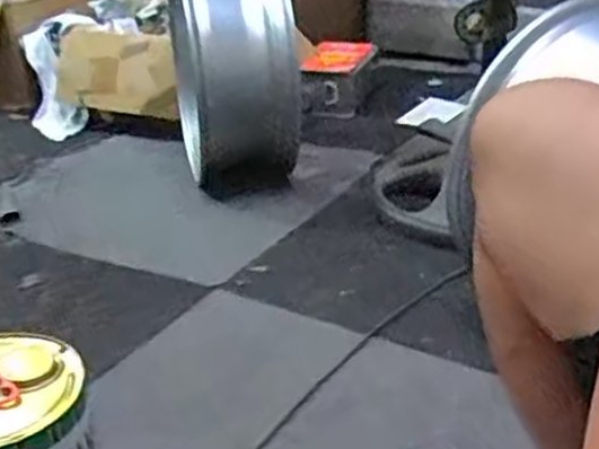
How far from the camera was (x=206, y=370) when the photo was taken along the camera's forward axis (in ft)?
3.304

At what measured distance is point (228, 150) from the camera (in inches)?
64.77

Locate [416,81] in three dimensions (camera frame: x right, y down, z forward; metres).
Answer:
(0.290, -0.349, 2.036)

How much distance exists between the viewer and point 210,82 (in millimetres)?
1461

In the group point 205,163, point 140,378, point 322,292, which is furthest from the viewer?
point 205,163

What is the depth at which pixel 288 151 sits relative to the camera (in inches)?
72.87

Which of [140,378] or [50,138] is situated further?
[50,138]

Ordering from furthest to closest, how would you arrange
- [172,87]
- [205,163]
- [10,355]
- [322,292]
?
[172,87]
[205,163]
[322,292]
[10,355]

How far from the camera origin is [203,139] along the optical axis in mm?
1558

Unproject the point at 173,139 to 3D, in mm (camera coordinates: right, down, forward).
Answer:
(-276, -185, 1829)

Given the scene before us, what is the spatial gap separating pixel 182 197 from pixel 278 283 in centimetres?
34.1

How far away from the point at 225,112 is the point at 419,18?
34.52 inches

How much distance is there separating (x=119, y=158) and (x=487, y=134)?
1229 mm

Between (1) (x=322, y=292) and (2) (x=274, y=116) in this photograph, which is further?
(2) (x=274, y=116)

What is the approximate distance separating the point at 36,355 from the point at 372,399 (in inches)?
16.34

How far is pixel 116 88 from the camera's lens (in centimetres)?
177.9

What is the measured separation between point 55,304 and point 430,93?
112.0 centimetres

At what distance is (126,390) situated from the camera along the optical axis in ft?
3.220

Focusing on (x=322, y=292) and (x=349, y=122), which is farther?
(x=349, y=122)

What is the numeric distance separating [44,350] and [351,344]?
0.448 m

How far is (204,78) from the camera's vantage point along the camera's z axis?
1440 mm

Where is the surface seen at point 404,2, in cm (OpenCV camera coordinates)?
(28.2, -58.9, 222.9)

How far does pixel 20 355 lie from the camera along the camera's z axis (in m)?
0.764
